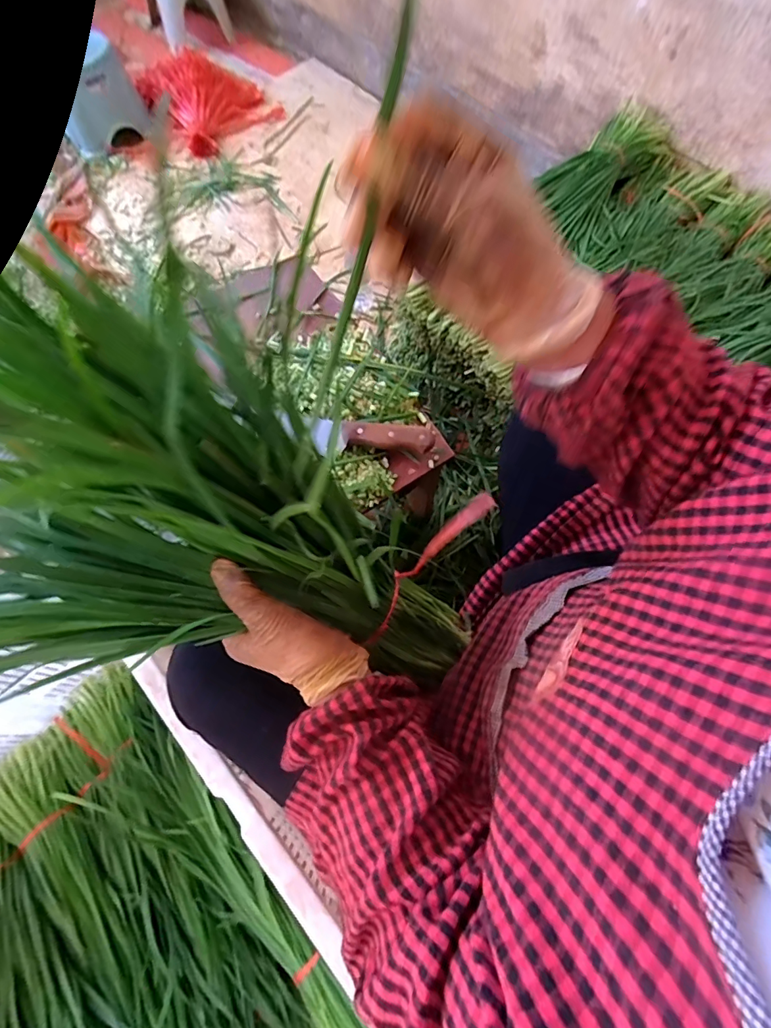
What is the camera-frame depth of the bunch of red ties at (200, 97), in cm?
125.5
